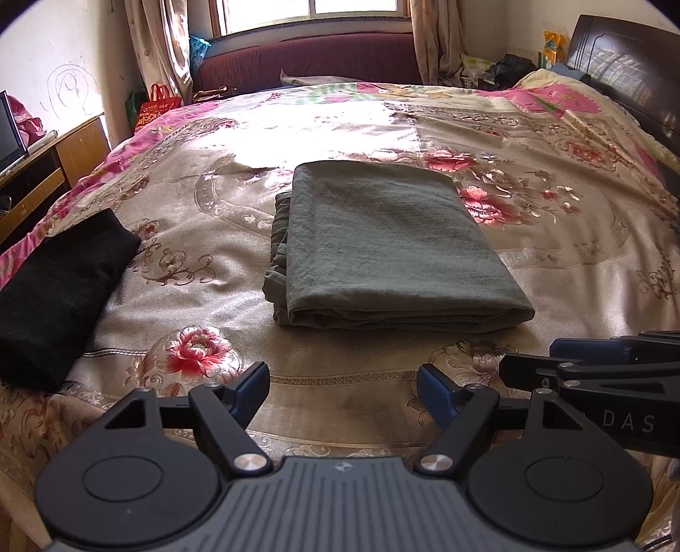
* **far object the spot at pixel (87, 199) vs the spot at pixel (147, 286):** spot at pixel (87, 199)
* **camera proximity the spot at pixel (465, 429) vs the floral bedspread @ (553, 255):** spot at pixel (465, 429)
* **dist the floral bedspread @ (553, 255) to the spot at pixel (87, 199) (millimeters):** 863
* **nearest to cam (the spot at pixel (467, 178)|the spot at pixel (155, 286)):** spot at pixel (155, 286)
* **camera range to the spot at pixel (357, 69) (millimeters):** 1762
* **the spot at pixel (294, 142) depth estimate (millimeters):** 563
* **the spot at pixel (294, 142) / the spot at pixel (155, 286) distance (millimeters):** 404
